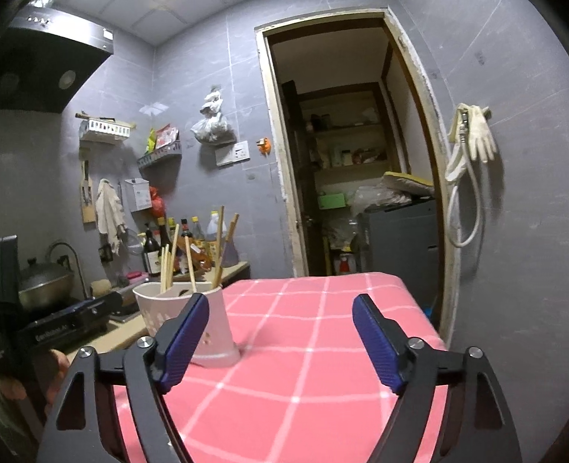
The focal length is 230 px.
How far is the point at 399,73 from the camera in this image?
1.248 metres

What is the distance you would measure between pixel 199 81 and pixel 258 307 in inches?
46.35

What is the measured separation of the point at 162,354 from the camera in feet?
0.213

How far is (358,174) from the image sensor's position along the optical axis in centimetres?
209.6

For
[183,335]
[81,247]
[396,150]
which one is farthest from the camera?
[396,150]

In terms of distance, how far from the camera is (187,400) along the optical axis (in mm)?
220

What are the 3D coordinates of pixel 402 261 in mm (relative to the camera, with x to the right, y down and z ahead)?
(689, 171, 1199)

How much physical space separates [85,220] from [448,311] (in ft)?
5.585

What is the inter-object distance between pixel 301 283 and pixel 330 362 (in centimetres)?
31.1

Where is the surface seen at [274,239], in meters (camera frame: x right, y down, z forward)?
(-0.044, 0.033, 1.004)

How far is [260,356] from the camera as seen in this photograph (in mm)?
324

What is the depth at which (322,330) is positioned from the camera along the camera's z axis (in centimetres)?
37.3

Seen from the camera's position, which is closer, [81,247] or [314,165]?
[81,247]

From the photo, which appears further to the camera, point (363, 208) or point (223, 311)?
point (363, 208)

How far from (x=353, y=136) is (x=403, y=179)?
1.070 metres

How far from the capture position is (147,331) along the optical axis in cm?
43.9

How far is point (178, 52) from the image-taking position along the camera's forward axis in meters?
1.004

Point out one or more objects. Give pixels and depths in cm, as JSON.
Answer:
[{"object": "tablecloth", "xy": [298, 377], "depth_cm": 26.3}, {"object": "holder", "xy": [190, 321], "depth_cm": 8.8}]
